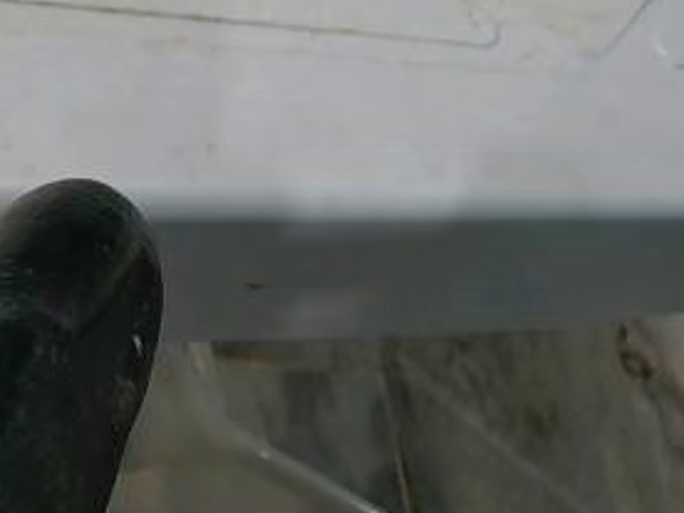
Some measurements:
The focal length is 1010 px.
Give the depth of pixel <442, 6> relative to the camera. Give it in cm. Write numbers in words. eighteen centimetres
Need depth of pixel <303, 234> from the camera. Give it in cm. Write numbers in words. fifteen centimetres
Order pixel <53, 380> and pixel <241, 117> by distance to the camera: which is closest? pixel <53, 380>
is pixel <1, 407> further away than 10 centimetres from cam nope
How far off is pixel <568, 407> from whoever took this picture, in cm? Write numbers in words. one hundred ten centimetres
how far is pixel <241, 117> from pixel <53, 380> in real life
Give it in cm. Write numbers in words. eight centimetres
Depth reading at pixel <127, 97>, in cm? Write numbers in words. fourteen centimetres
